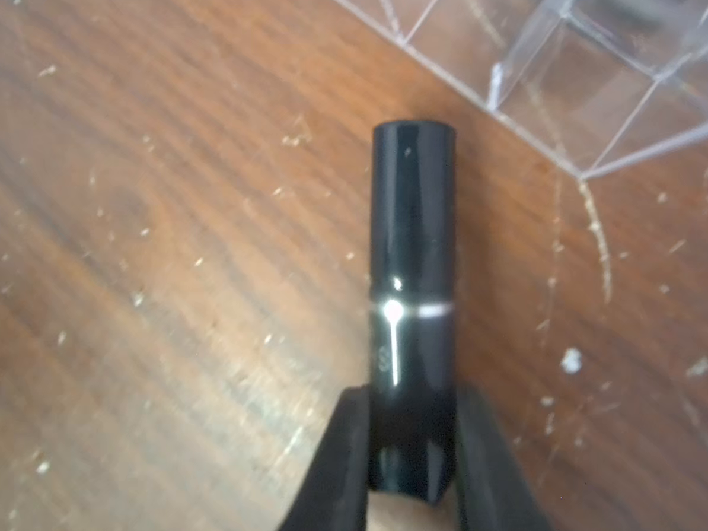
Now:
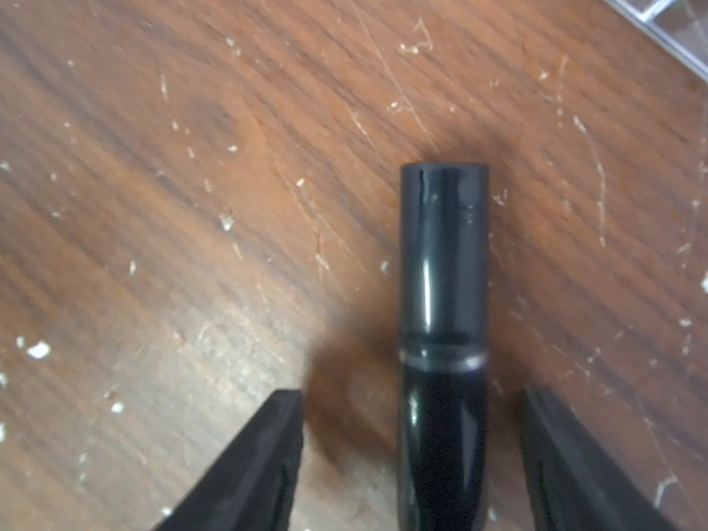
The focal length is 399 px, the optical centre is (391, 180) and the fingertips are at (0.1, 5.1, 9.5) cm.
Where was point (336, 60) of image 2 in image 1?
[230, 153]
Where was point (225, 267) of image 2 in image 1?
[135, 339]
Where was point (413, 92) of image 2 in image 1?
[293, 179]
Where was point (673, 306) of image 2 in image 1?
[534, 384]
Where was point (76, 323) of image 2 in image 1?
[15, 387]
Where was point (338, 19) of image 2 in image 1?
[232, 117]
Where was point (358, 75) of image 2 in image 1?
[248, 165]
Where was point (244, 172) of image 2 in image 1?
[153, 253]
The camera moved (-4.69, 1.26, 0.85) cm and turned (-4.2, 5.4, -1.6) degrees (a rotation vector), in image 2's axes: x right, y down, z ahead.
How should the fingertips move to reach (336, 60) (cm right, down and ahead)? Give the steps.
In image 1: (230, 153)
Lens distortion: small
With the camera's turn undone = (230, 153) rotated by (4.2, -5.4, 1.6) degrees = (184, 116)
Shift in x = 184 - 336 = -152 px
Pixels from centre = 184 - 391 = -207 px
Depth = (focal length × move right - pixels from centre × move ahead) / shift = (399 × (-4.69) - (-207) × 0.85) / (-152) = (-1871.31 - (-175.95)) / (-152) = -1695.36 / (-152) = 11.2 cm
Right of the camera ≈ -1.5 cm
Down from the camera ≈ -3.1 cm
From the fingertips = (right, down, depth) - fingertips = (-1.5, -3.1, 11.2) - (0.1, 5.1, 9.5) = (-1.6, -8.2, 1.7) cm
Between the fingers? no
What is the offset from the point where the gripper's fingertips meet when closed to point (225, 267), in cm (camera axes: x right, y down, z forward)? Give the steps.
In image 1: (135, 339)
Lens distortion: small
With the camera's turn undone = (135, 339) rotated by (4.2, -5.4, 1.6) degrees = (82, 308)
Shift in x = 82 - 225 = -143 px
Pixels from centre = 82 - 391 = -309 px
Depth = (focal length × move right - pixels from centre × move ahead) / shift = (399 × (-4.69) - (-309) × 0.85) / (-143) = (-1871.31 - (-262.65)) / (-143) = -1608.66 / (-143) = 11.2 cm
Right of the camera ≈ -4.7 cm
Down from the camera ≈ 2.3 cm
From the fingertips = (right, down, depth) - fingertips = (-4.7, 2.3, 11.2) - (0.1, 5.1, 9.5) = (-4.8, -2.8, 1.7) cm
Between the fingers? no
